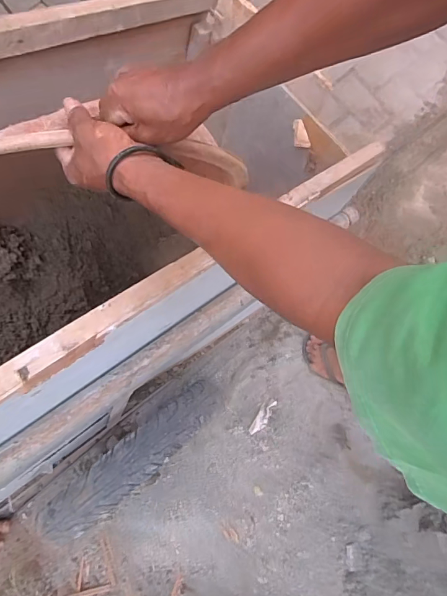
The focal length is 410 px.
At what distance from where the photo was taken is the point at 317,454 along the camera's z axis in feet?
3.29

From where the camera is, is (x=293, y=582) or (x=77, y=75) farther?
(x=293, y=582)

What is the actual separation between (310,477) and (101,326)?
2.453 ft

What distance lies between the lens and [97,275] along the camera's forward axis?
786 millimetres

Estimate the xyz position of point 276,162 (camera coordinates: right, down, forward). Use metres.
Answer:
(0.118, -0.292, 0.909)

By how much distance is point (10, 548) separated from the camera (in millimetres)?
1097

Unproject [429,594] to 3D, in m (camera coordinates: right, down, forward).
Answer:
(0.414, 0.596, 0.771)

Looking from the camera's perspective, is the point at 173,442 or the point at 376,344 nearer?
the point at 376,344

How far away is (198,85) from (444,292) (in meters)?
0.28

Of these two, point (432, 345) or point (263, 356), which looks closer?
point (432, 345)

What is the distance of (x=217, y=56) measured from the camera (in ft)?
1.19

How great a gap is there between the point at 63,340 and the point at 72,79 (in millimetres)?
588

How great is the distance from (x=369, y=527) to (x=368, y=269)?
82.7cm

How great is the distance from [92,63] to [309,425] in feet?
3.09

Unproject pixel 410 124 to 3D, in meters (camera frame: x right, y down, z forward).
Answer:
(0.604, -0.546, 1.326)

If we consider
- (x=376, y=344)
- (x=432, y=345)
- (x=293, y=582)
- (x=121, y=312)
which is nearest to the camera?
(x=432, y=345)

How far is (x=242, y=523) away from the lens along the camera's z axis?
3.269 ft

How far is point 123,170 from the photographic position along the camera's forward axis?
38.3 centimetres

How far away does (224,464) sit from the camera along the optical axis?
1.09 m

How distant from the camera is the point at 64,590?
1.04 meters

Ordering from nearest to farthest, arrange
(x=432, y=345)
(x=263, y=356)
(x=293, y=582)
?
(x=432, y=345)
(x=293, y=582)
(x=263, y=356)

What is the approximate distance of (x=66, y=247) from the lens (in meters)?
0.75

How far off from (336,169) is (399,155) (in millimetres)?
773
